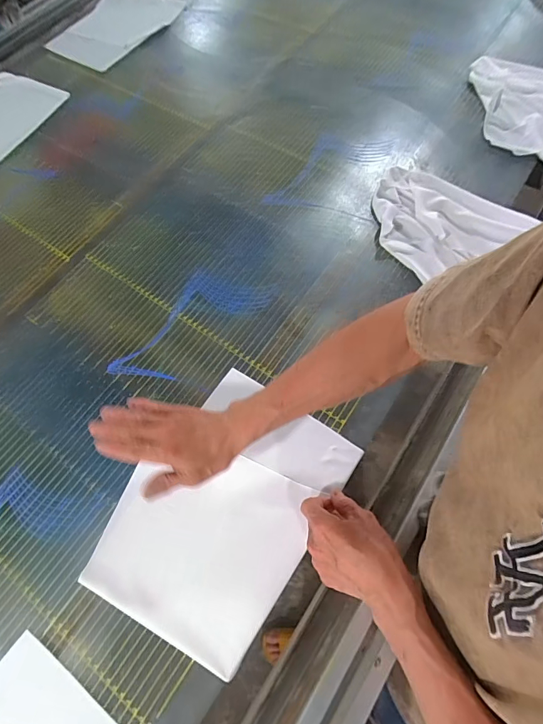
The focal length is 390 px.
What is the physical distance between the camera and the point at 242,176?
0.735 meters

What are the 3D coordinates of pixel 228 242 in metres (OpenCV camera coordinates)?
(-0.077, -0.207, 0.667)

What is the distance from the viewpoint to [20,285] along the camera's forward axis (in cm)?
60.2

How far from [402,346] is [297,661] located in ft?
1.162

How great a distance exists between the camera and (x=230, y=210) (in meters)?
0.698

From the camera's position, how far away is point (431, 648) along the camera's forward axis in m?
0.341

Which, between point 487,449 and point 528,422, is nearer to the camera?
point 528,422

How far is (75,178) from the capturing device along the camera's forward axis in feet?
2.315

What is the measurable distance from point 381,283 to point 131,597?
21.79 inches

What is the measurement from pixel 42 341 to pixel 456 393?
1.944 feet

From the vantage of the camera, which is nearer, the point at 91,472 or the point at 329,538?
the point at 329,538

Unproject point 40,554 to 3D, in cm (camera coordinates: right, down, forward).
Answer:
(-28.2, 23.4, 45.4)

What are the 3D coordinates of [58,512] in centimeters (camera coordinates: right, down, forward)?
(-27.2, 19.0, 47.6)

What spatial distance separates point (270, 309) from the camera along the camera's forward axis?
24.16 inches

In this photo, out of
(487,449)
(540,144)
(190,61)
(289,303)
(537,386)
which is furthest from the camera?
(190,61)

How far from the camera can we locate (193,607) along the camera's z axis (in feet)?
1.474

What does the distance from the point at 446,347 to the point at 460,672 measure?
0.832 feet

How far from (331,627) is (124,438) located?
30.7 cm

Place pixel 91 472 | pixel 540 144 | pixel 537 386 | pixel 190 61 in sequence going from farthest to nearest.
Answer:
pixel 190 61
pixel 540 144
pixel 91 472
pixel 537 386

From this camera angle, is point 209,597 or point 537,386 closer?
point 537,386

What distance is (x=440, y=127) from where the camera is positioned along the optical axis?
79.5 centimetres

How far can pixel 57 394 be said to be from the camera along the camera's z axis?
0.537 metres

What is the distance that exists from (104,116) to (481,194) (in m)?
0.770
